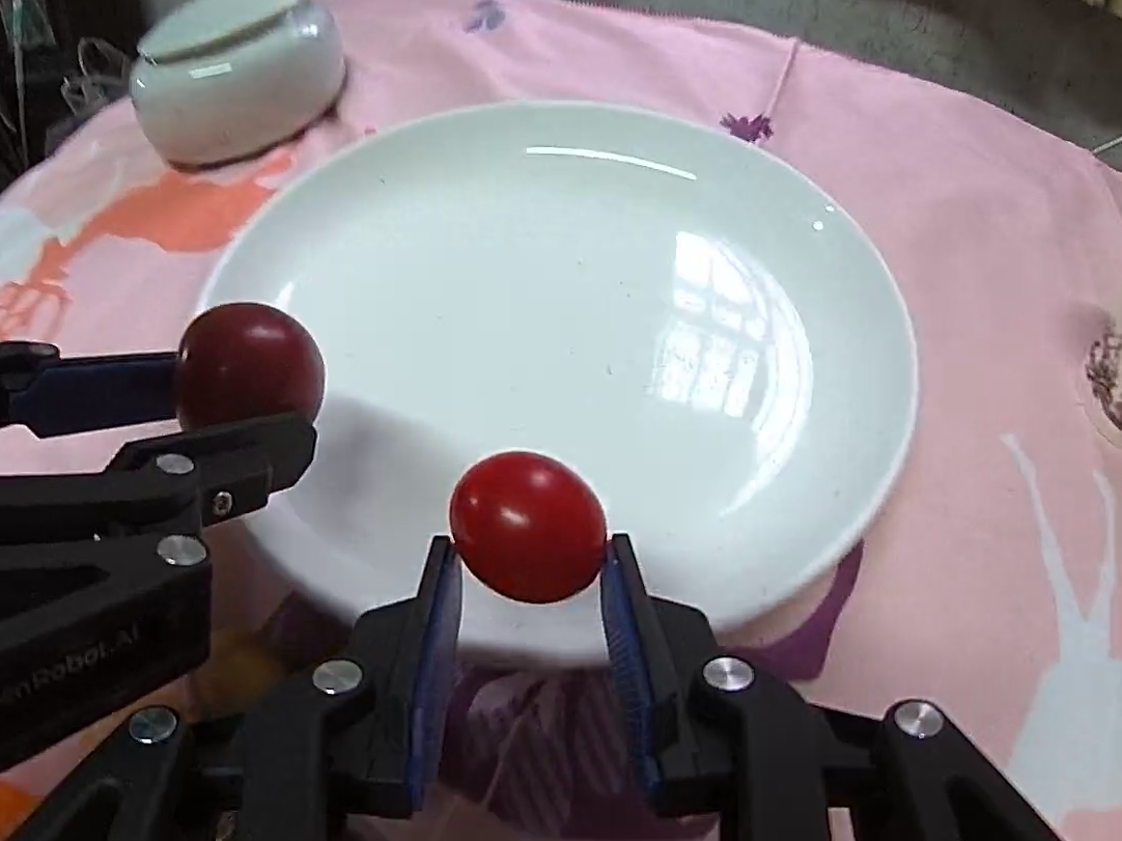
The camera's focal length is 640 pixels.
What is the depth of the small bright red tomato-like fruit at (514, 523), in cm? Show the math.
Real span ~ 2.9 cm
Opposite edges: (449, 506), (605, 548)
Span in pixels = sqrt((605 - 449)**2 + (548 - 506)**2) = 162 px
Depth = focal length * real span / span in pixels = 640 * 2.9 / 162 = 11.5 cm
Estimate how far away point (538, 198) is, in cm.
27.8
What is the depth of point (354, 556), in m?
0.174
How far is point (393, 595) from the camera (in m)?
0.160
